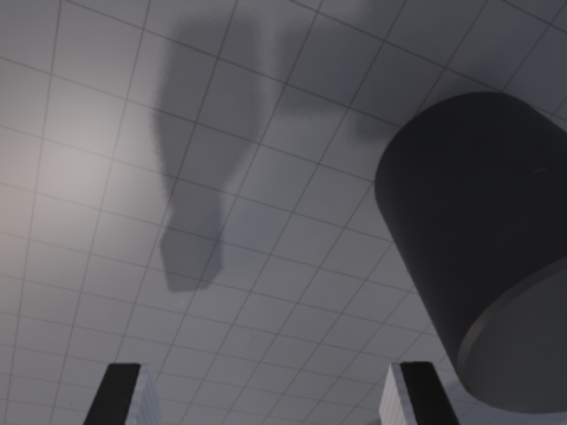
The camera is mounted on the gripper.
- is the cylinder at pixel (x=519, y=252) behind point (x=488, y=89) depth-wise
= No
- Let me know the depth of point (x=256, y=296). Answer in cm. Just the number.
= 15.0
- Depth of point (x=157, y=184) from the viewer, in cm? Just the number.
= 12.0
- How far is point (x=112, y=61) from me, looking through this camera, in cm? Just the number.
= 10.0
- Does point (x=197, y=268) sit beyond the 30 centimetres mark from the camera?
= No
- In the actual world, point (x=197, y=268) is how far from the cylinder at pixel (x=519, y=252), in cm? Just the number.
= 9.3
